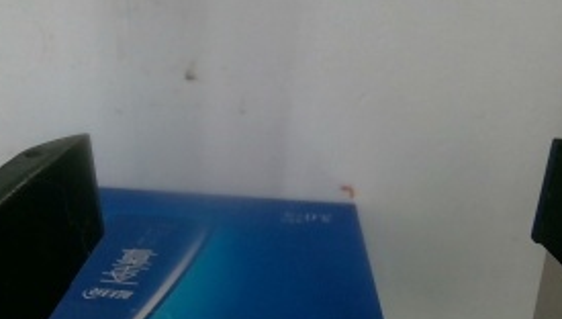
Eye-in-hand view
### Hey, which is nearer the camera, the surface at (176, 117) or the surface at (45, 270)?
The surface at (45, 270).

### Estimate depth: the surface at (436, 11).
0.280 m.

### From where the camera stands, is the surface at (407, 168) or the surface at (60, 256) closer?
The surface at (60, 256).

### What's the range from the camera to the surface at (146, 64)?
0.299 m.

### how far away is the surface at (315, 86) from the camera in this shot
0.298 m.

